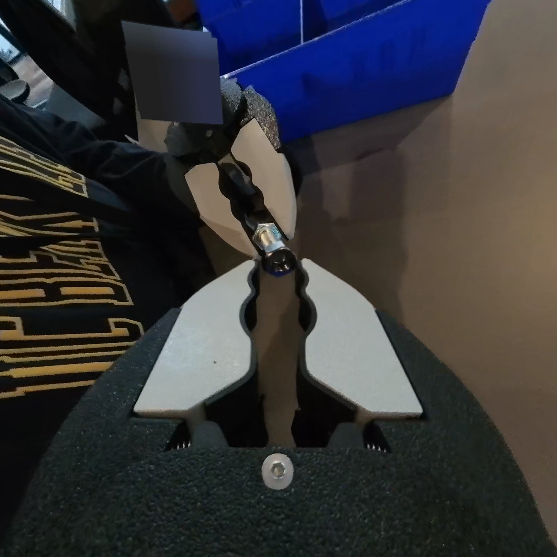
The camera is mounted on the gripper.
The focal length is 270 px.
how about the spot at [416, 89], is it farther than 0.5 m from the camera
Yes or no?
no
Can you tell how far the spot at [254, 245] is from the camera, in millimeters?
171
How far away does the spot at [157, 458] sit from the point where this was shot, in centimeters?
5.0
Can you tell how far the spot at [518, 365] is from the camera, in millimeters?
194
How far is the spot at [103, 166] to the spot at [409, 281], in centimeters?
33.8
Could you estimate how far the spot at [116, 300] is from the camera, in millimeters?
201
